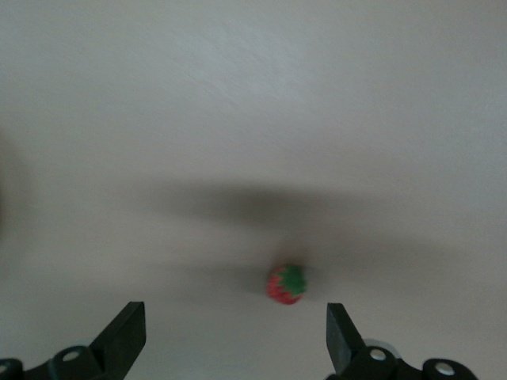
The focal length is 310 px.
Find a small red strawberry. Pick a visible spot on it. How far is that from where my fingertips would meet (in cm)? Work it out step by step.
Where the fingertips would meet: at (236, 309), depth ≈ 16.4 cm
Small red strawberry: at (286, 289), depth ≈ 26.1 cm
Forward = object depth − fingertip depth = 26.1 − 16.4 = 9.7 cm
Right of the fingertips ≈ 3.6 cm
Down from the fingertips ≈ 1.9 cm
Distance = √(forward² + right² + down²) = √(9.7² + 3.6² + 1.9²) = 10.5 cm
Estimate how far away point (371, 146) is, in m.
0.260
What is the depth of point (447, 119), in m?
0.256
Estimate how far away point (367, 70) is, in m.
0.248
